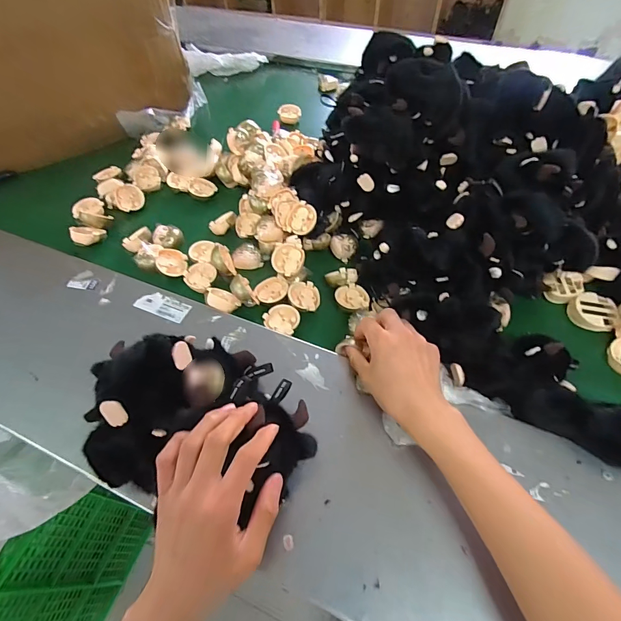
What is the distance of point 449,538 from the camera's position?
1.129ft

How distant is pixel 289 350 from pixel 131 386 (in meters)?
0.188

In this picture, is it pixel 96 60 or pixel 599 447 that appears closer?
pixel 599 447

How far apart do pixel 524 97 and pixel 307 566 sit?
62.5 cm

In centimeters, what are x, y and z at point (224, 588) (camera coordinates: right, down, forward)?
(-6.6, 21.3, 27.8)

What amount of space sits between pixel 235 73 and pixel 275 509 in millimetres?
1067

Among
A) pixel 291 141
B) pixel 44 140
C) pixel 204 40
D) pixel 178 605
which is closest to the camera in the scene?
pixel 178 605

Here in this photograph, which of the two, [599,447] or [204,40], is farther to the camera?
[204,40]

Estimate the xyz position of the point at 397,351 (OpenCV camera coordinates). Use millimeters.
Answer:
(89, 42, 373)

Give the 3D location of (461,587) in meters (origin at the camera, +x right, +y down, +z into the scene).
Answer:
(0.135, 0.247, 0.324)

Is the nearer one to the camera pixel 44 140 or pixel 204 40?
pixel 44 140

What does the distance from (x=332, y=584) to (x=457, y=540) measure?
12.4cm

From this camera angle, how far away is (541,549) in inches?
10.87

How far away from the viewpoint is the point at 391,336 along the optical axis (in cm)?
38.1

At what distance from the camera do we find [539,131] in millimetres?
523

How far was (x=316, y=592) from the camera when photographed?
1.066ft

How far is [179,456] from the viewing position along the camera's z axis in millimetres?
302

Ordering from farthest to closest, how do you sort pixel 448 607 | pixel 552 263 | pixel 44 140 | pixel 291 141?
pixel 44 140 > pixel 291 141 > pixel 552 263 > pixel 448 607

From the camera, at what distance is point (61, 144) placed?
843mm

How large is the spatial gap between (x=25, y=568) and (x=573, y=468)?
2.647 feet

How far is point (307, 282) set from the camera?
54.2cm

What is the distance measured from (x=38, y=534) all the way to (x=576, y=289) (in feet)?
3.004

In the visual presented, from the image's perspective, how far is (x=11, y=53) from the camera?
2.229 feet
